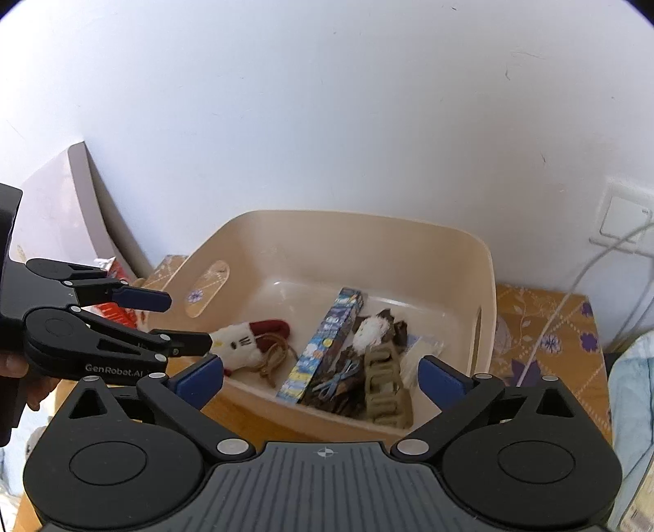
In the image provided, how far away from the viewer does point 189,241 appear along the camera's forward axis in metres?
0.50

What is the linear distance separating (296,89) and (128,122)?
0.936 ft

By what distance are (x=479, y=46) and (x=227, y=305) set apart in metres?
0.40

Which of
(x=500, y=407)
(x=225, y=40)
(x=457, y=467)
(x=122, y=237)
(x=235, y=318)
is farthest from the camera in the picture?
(x=122, y=237)

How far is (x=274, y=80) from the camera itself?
0.26 meters

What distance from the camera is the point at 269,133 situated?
12.36 inches

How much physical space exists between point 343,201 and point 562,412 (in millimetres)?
325

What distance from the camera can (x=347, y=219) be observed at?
0.32 m

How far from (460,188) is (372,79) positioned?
146 mm

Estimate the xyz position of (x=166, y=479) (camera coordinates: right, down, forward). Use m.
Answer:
(-0.031, 0.036, 0.043)

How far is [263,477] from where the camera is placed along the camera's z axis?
48mm

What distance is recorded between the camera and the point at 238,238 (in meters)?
0.36

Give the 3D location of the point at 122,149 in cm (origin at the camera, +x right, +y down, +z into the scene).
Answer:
(-34.1, -22.7, 37.9)

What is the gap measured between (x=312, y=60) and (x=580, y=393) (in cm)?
44.3

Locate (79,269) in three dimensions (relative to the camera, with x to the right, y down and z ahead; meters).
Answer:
(-0.202, -0.014, 0.184)

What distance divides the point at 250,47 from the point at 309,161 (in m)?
0.15

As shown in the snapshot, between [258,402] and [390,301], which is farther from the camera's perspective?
[390,301]

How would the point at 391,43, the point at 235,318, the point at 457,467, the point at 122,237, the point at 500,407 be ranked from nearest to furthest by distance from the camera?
the point at 457,467 < the point at 500,407 < the point at 391,43 < the point at 235,318 < the point at 122,237

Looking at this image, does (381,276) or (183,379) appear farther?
(381,276)

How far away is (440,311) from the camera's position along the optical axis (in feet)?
1.08

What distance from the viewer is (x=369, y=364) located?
0.821 feet

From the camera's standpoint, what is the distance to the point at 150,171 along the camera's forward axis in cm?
40.1

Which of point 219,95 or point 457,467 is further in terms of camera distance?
point 219,95
